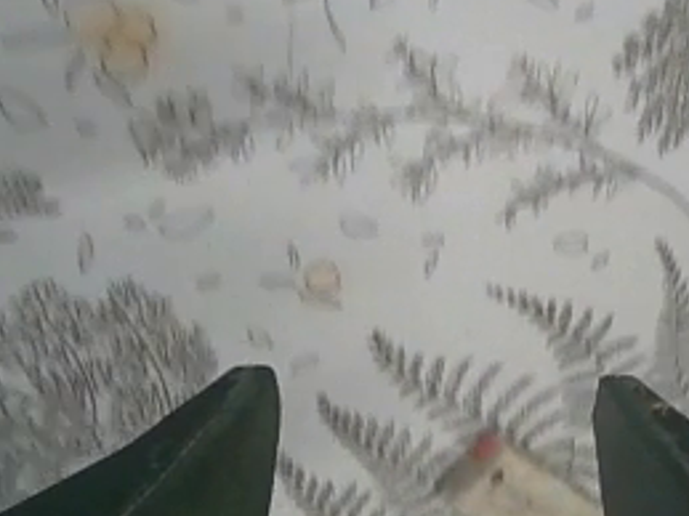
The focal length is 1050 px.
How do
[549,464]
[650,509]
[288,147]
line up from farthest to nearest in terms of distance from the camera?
[549,464] → [288,147] → [650,509]

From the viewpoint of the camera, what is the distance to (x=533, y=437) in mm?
261

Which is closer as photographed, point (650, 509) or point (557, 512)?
point (650, 509)

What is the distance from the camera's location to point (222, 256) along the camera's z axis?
224 millimetres

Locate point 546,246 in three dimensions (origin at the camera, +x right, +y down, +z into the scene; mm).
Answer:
(47, -3, 239)

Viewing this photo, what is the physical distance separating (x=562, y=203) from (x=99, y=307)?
0.340 ft

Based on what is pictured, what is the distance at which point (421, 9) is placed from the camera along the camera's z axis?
8.29 inches

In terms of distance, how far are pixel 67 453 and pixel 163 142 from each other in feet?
0.24

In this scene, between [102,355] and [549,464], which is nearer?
[102,355]

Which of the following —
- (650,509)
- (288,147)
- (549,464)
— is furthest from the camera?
(549,464)

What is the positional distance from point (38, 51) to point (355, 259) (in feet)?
0.25

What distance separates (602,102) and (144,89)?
98 millimetres

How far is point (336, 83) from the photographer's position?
21.3cm

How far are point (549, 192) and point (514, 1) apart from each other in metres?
0.04

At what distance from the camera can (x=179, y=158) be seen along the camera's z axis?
21.3cm

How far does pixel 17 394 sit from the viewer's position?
0.746ft

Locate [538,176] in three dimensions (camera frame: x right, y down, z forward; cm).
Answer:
(4.4, -1.8, 23.1)

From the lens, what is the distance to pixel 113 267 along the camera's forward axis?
0.721ft

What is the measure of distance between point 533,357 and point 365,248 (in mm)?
53

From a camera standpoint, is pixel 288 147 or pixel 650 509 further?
pixel 288 147

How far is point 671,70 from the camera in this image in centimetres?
22.7

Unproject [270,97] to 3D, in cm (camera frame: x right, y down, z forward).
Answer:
(-1.5, -3.2, 21.2)

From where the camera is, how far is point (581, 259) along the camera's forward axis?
243mm
